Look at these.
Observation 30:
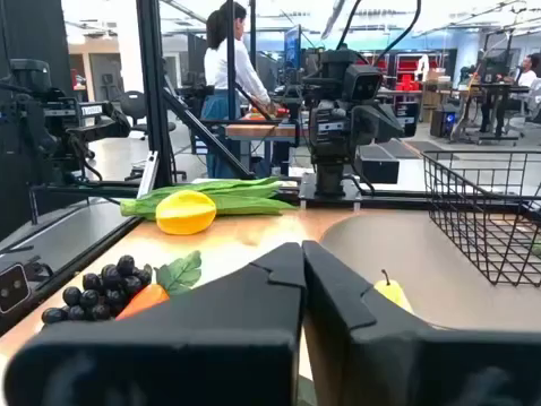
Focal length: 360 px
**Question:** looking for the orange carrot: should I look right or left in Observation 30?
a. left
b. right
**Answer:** a

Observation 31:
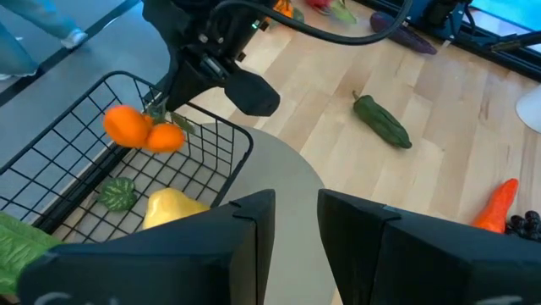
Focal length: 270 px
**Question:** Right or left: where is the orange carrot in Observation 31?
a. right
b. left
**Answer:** a

